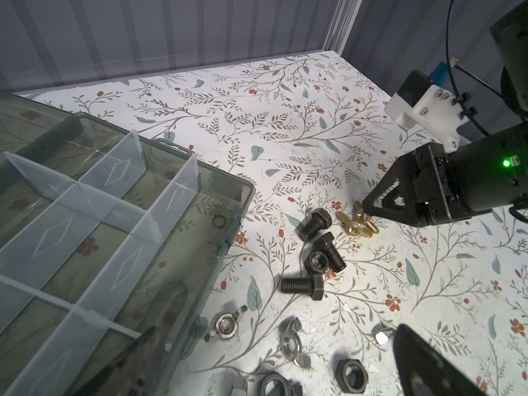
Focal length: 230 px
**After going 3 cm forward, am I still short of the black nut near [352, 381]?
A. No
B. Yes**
B. Yes

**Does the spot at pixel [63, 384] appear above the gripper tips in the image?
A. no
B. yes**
A. no

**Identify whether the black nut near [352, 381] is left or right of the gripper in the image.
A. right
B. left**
A. right

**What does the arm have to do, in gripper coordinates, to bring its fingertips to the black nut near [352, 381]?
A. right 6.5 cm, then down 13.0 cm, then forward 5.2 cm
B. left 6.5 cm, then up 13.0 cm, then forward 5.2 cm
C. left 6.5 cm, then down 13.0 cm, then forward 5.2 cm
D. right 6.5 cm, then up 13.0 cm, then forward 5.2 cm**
A. right 6.5 cm, then down 13.0 cm, then forward 5.2 cm

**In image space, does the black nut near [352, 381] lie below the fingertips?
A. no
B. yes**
B. yes

